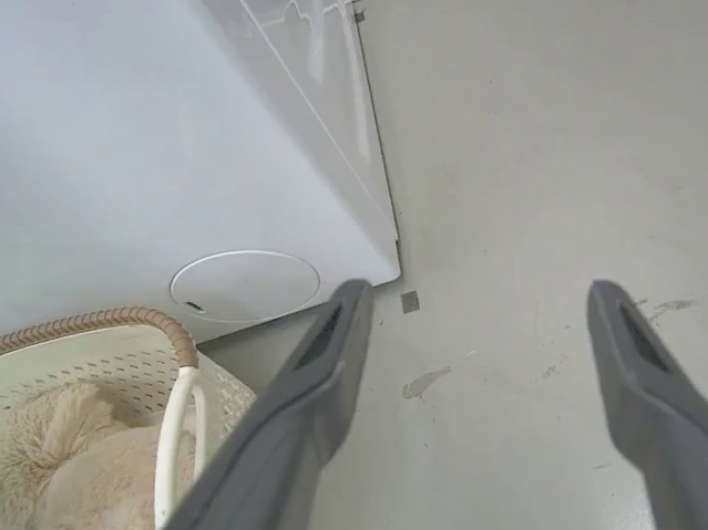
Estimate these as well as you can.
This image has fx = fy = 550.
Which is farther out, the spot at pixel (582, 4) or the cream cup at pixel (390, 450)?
Not in frame
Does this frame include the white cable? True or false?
False
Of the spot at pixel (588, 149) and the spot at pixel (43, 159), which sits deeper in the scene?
The spot at pixel (588, 149)
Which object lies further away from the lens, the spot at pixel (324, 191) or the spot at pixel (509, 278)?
The spot at pixel (509, 278)
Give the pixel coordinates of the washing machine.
(91, 93)
